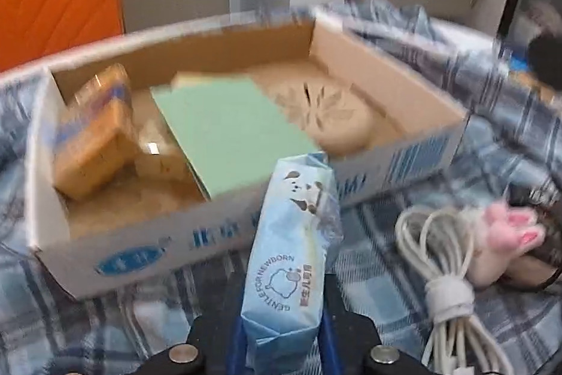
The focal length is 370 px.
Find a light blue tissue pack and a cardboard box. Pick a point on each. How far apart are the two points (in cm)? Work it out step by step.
Light blue tissue pack: at (300, 228), depth ~ 11.8 cm
Cardboard box: at (137, 228), depth ~ 13.5 cm
Offset across the image ~ 6.2 cm
Depth offset = 13.5 - 11.8 = 1.7 cm
Straight-line distance = sqrt(offset across the image**2 + depth offset**2) = sqrt(6.2**2 + 1.7**2) = 6.4 cm
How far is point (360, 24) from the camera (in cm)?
37.3
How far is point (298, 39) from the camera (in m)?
0.320
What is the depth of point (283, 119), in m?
0.213
